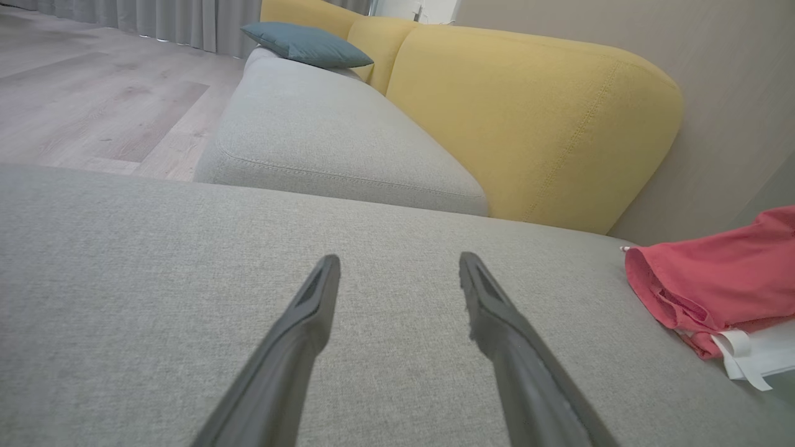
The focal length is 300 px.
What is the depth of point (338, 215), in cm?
32.0
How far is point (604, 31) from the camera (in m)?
0.824
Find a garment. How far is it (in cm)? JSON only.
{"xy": [713, 283], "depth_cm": 31.6}
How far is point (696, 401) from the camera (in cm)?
23.2
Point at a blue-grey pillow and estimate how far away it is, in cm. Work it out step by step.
Location: (307, 45)
Opposite edges: (241, 28), (372, 61)
Size in the image = sqrt((372 - 241)^2 + (61 - 28)^2) = 135 px
Physical size ≈ 65.4 cm
Depth = focal length * physical size / size in the image = 300 * 65.4 / 135 = 145.3 cm
